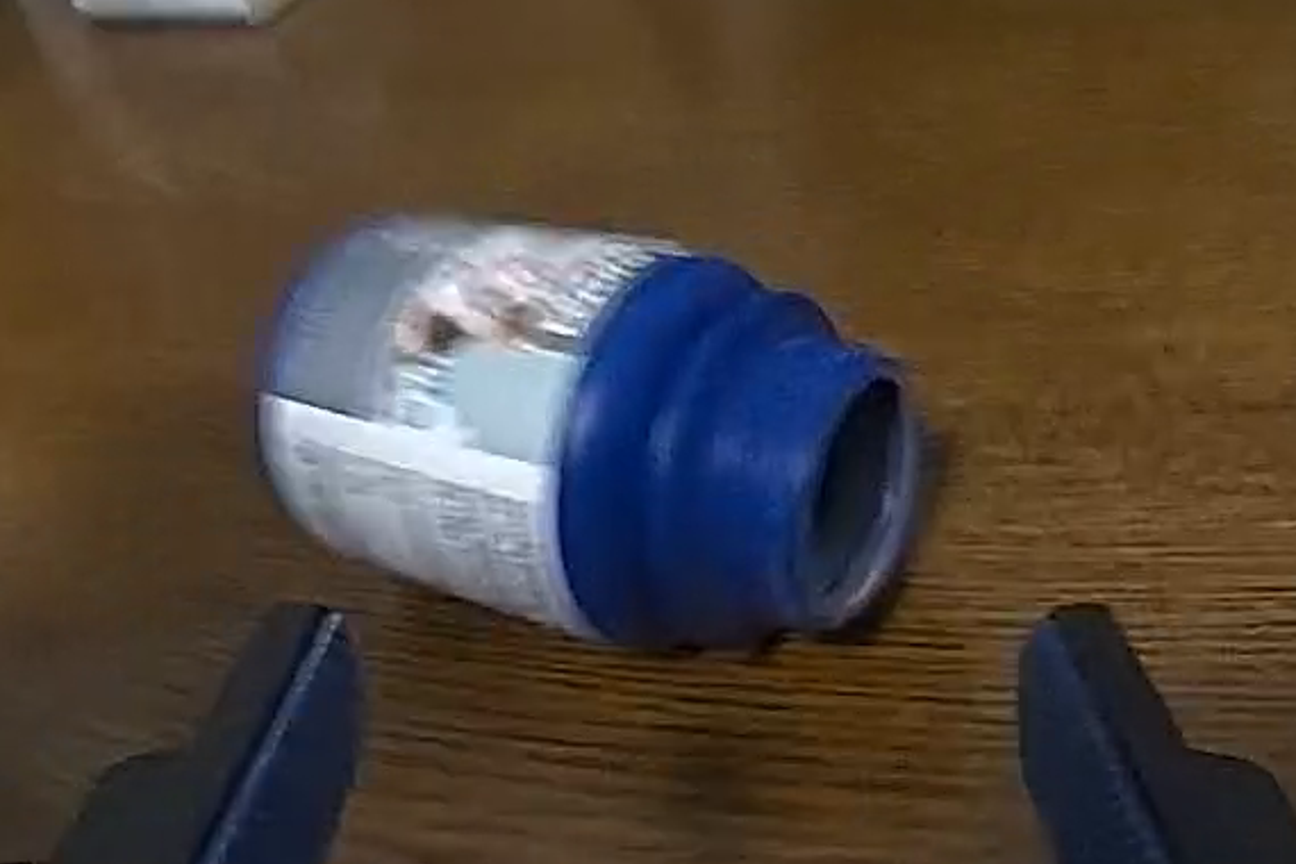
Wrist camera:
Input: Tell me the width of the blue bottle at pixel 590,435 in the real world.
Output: 5.9 cm
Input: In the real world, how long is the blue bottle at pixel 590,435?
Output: 10.7 cm
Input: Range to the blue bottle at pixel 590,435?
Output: 19.0 cm
